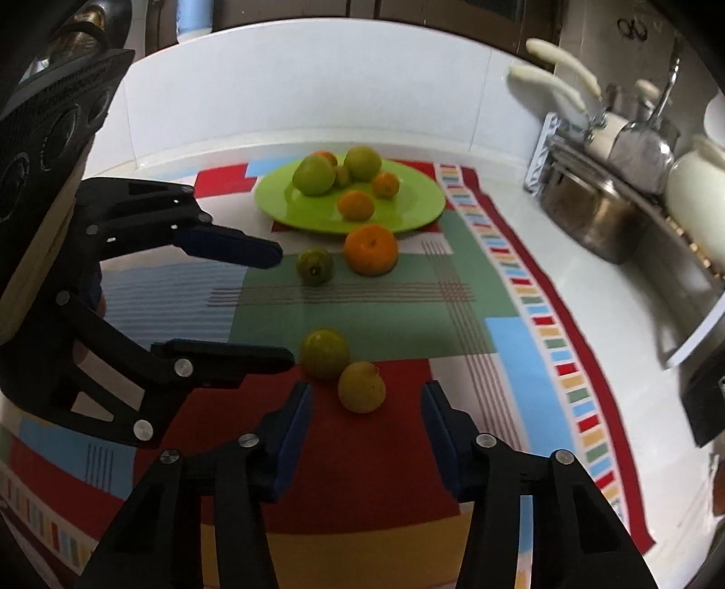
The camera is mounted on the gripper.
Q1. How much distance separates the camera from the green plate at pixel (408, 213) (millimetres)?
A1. Approx. 280 millimetres

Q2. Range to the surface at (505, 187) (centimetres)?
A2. Approx. 41.8 centimetres

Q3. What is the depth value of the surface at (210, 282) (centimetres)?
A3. Approx. 20.8 centimetres

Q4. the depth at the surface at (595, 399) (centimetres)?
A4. Approx. 16.0 centimetres

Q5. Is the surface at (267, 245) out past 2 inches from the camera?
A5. Yes

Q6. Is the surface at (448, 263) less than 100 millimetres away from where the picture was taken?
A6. No

